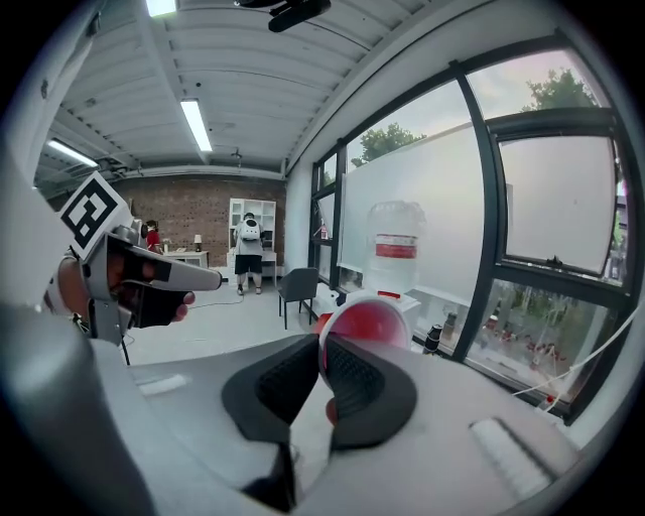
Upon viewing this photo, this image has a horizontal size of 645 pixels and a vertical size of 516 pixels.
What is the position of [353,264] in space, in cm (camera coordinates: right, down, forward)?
(40.2, 6.2, 188.5)

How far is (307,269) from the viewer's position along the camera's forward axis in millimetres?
1605

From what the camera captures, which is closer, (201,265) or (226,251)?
(201,265)

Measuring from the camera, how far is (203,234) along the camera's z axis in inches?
115.82

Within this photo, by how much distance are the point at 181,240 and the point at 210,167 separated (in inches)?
68.07

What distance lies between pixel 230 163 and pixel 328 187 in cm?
252.6

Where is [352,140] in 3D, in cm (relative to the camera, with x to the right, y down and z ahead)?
(43.0, -165.2, 177.9)

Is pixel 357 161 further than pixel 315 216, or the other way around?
pixel 315 216

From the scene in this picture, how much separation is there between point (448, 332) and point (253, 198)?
13.268ft

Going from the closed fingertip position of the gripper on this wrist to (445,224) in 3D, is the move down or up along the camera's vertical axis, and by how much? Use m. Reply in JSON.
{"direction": "up", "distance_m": 0.302}

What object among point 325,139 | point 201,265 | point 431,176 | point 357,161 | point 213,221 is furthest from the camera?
point 213,221

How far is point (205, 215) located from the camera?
2.895m

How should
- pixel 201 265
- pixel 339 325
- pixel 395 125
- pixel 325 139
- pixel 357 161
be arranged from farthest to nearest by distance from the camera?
pixel 201 265
pixel 325 139
pixel 357 161
pixel 395 125
pixel 339 325

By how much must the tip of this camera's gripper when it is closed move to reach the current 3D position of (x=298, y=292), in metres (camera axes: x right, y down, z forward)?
(-0.243, 0.318, 1.567)

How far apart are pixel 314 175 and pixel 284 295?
2.355 metres

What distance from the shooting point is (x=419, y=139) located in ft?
3.130

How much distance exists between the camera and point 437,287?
3.128 feet

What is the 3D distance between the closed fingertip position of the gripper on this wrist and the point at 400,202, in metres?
0.671

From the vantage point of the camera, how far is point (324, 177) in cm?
261.5

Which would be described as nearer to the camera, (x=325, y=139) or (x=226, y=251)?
(x=325, y=139)

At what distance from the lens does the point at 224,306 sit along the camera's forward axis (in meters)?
2.144

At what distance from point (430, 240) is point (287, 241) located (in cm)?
300.5

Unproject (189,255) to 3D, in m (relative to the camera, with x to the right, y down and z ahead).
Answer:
(-2.624, -0.084, 2.503)

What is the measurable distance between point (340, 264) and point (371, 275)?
1416 millimetres

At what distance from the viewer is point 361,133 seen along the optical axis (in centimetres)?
159.6

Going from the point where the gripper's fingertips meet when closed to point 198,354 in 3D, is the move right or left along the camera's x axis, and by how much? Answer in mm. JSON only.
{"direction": "left", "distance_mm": 1207}

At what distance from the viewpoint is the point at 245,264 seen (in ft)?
8.858
